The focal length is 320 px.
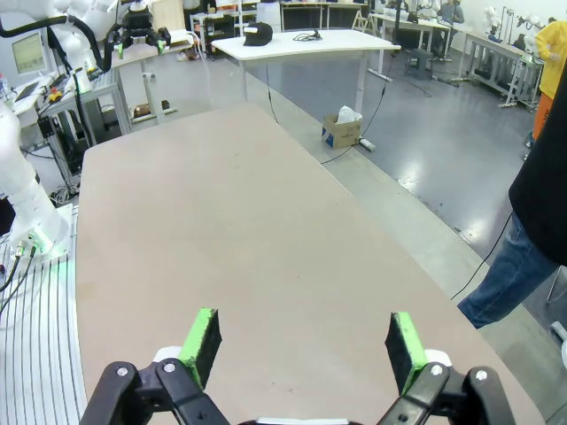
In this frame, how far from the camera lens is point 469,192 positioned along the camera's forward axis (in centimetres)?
217.0

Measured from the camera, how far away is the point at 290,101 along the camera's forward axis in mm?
3309

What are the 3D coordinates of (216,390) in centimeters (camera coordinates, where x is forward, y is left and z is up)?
(39.7, 9.3, -23.3)

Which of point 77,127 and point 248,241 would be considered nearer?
point 248,241

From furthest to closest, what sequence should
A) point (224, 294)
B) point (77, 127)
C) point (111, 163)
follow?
point (77, 127) > point (111, 163) > point (224, 294)

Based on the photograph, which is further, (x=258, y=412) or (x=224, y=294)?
(x=224, y=294)

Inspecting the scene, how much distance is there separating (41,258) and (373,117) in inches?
120.74

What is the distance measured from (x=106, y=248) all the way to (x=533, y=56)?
562.0 centimetres

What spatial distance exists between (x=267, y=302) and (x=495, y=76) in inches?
215.72

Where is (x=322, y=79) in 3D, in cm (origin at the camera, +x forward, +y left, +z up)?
(383.8, -50.4, 189.3)

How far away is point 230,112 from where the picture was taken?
3.339 ft

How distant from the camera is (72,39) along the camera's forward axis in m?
1.56

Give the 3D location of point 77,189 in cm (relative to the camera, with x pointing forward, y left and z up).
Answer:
(221.4, 168.0, 28.1)

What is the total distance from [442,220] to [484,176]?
0.85m

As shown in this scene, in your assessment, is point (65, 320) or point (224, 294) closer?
point (224, 294)

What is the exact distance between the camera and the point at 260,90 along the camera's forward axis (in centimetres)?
354.3

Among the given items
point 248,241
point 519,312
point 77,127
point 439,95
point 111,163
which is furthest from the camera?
point 439,95

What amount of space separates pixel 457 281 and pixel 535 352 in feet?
2.09

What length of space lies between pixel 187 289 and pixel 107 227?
271mm

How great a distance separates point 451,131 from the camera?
2897 millimetres

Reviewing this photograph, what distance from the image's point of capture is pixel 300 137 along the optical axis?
2.72 metres

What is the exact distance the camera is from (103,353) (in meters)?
0.43

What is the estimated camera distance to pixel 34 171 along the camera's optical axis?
0.68 metres
